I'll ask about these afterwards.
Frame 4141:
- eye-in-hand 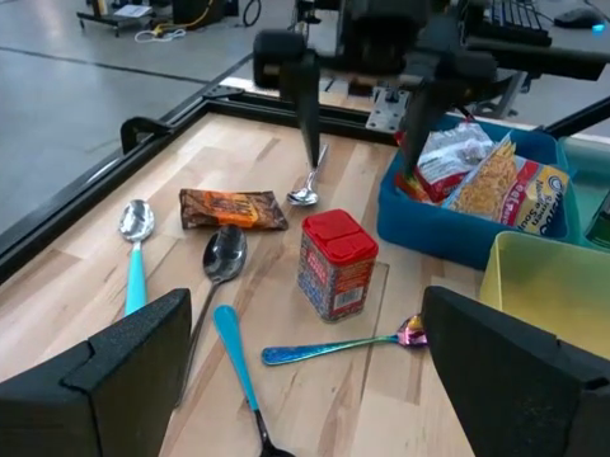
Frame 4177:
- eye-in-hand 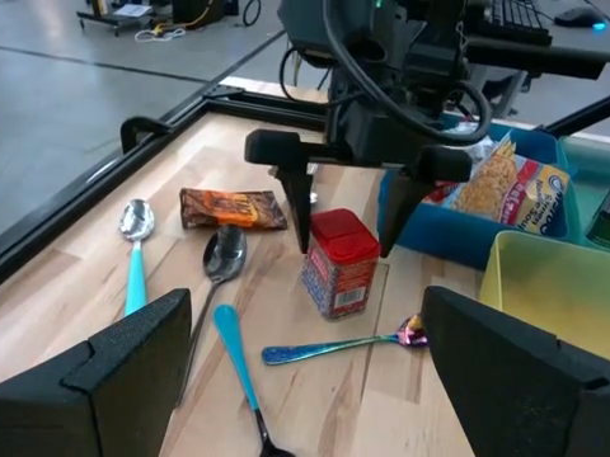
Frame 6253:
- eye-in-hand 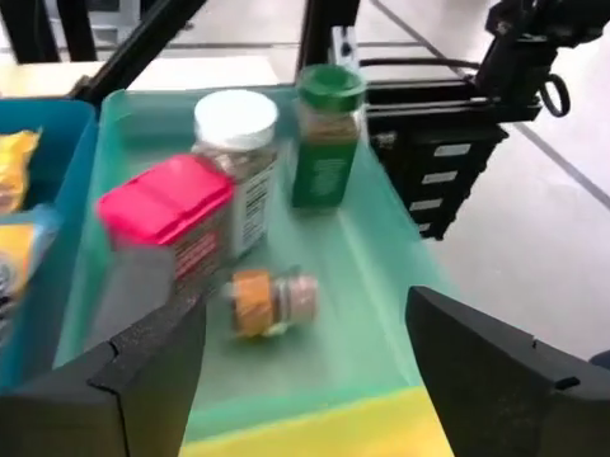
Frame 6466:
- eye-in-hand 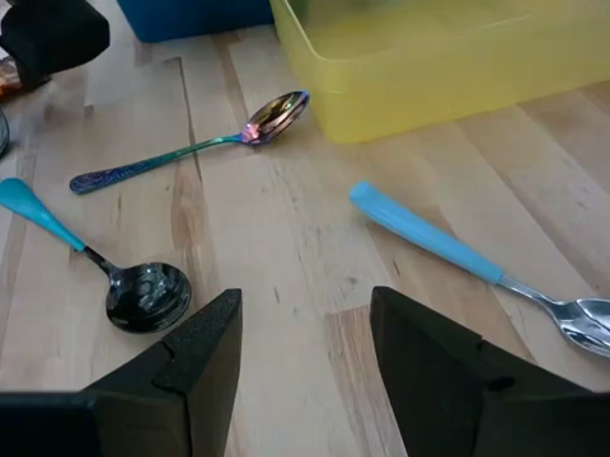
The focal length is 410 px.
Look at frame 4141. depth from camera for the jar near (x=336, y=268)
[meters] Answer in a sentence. The camera is separated from the jar near (x=336, y=268) by 0.34 m.
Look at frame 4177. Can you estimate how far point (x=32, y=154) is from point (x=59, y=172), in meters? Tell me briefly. Straight-line distance, point (x=59, y=172) to point (x=32, y=154): 0.30 m.
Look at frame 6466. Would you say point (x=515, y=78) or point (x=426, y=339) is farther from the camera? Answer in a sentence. Looking at point (x=515, y=78) and point (x=426, y=339), the one further back is point (x=515, y=78).
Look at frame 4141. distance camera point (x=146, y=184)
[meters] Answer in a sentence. The distance between the lens and point (x=146, y=184) is 0.54 m.
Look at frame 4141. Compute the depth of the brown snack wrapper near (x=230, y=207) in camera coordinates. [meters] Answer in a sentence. Relative to the camera, the brown snack wrapper near (x=230, y=207) sits at a depth of 0.49 m.
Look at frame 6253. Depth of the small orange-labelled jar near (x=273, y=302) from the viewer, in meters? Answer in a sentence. The image puts the small orange-labelled jar near (x=273, y=302) at a depth of 0.23 m.
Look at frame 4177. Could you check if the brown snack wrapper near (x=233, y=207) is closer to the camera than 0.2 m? Nope.
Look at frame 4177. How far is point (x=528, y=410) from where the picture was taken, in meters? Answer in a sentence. The distance from the camera to point (x=528, y=410) is 0.07 m.
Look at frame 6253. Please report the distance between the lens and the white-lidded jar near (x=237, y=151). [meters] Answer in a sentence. The estimated depth of the white-lidded jar near (x=237, y=151) from the camera is 0.23 m.
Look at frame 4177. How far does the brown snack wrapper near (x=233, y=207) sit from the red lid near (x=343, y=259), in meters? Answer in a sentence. The straight-line distance between the red lid near (x=343, y=259) and the brown snack wrapper near (x=233, y=207) is 0.19 m.
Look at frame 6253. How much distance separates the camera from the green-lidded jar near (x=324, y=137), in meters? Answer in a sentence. The green-lidded jar near (x=324, y=137) has a depth from the camera of 0.28 m.
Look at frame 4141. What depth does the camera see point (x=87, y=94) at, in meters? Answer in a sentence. Judging by eye, point (x=87, y=94) is 2.96 m from the camera.
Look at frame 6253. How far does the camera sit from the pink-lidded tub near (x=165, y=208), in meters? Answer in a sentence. The z-distance from the camera to the pink-lidded tub near (x=165, y=208) is 0.21 m.
